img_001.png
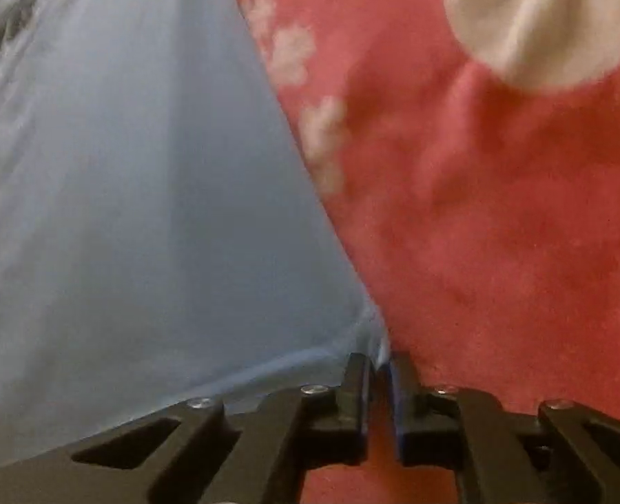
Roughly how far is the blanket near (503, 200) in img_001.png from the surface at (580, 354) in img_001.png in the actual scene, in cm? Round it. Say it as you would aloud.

six centimetres

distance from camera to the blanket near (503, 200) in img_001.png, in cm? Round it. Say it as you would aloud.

sixteen centimetres

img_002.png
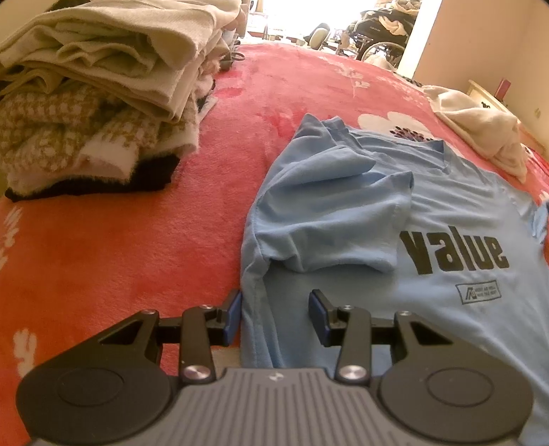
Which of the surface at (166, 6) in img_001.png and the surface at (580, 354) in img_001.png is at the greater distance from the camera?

the surface at (166, 6) in img_001.png

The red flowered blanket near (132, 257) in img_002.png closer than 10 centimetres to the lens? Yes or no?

no

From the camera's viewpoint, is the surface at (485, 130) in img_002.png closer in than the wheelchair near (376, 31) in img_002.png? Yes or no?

yes

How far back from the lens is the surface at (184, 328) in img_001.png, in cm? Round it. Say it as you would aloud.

twenty centimetres

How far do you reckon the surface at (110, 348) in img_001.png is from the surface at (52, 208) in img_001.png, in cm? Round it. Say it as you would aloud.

nine centimetres

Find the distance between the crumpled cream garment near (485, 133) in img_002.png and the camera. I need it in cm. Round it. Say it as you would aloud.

forty-four centimetres

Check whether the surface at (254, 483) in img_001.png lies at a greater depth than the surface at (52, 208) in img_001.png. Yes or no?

no

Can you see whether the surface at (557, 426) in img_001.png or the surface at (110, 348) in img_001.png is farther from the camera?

the surface at (110, 348) in img_001.png

